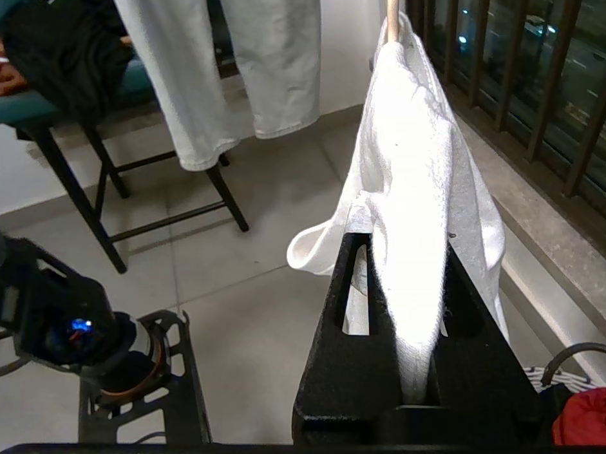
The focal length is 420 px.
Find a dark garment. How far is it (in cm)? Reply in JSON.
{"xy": [67, 52], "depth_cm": 90.3}
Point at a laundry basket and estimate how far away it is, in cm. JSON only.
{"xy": [548, 375], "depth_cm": 60.6}
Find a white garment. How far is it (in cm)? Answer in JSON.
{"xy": [158, 10], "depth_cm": 73.2}
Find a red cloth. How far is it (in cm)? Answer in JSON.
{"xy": [602, 420], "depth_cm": 53.3}
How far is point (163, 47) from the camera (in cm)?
76.8
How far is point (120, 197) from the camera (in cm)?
144.5
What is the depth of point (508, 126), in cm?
102.3
